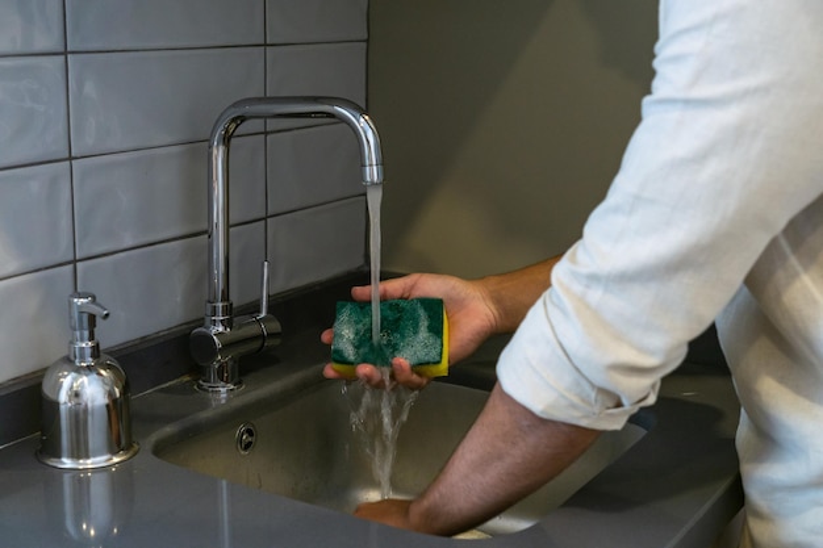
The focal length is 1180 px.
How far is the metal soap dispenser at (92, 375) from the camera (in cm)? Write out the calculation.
Endpoints: (87, 292), (87, 468)
Actual size ≈ 16.0 cm
Size in pixels = 468 - 292 = 176 px
Distance = focal length * actual size / size in pixels = 1180 * 16.0 / 176 = 107.3 cm
